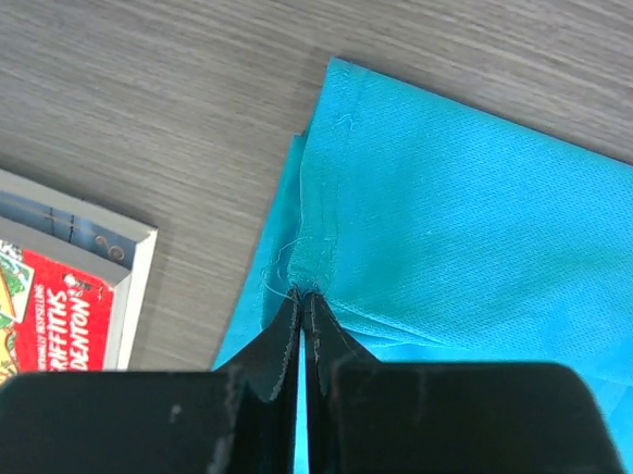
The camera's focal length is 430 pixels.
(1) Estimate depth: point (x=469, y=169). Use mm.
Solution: I'd say 203 millimetres.
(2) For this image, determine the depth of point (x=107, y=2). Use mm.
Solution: Somewhere near 199 millimetres.
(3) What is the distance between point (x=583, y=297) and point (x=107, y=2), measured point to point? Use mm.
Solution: Around 269 millimetres.
